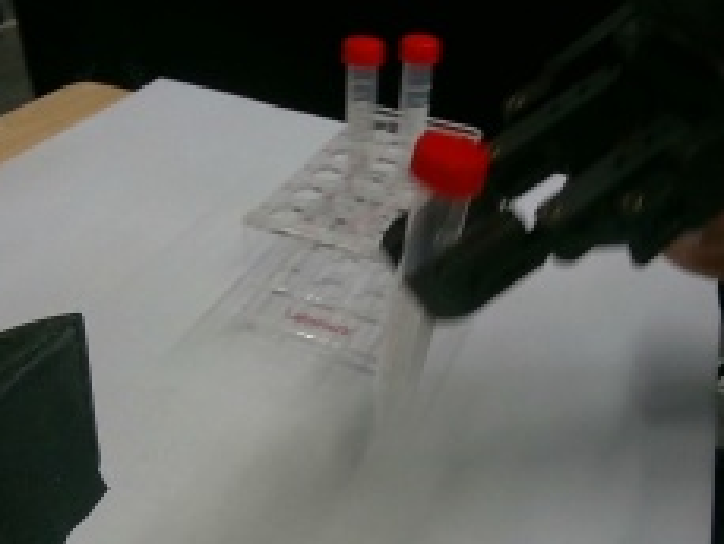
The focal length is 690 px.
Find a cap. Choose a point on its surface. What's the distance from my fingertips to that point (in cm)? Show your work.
Where the fingertips would meet: pixel (418, 363), depth ≈ 11.4 cm
Cap: pixel (450, 159), depth ≈ 18.9 cm
Forward = object depth − fingertip depth = 18.9 − 11.4 = 7.5 cm
Right of the fingertips ≈ 1.5 cm
Down from the fingertips ≈ -5.1 cm
Distance = √(forward² + right² + down²) = √(7.5² + 1.5² + (-5.1)²) = 9.2 cm
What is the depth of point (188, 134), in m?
0.557
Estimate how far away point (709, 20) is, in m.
0.178
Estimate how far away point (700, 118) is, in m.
0.190
